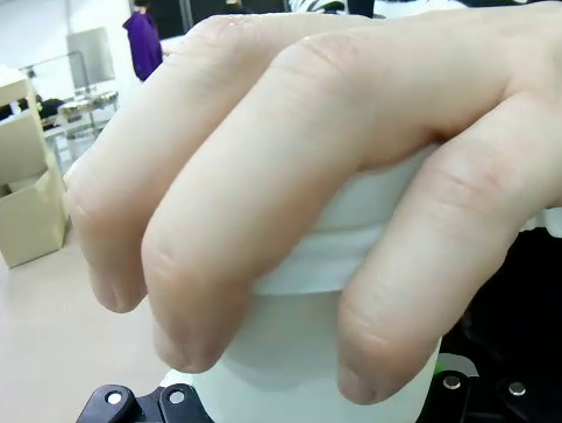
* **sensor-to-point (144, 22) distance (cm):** 368.8
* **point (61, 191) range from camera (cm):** 57.7
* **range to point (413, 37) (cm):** 7.2
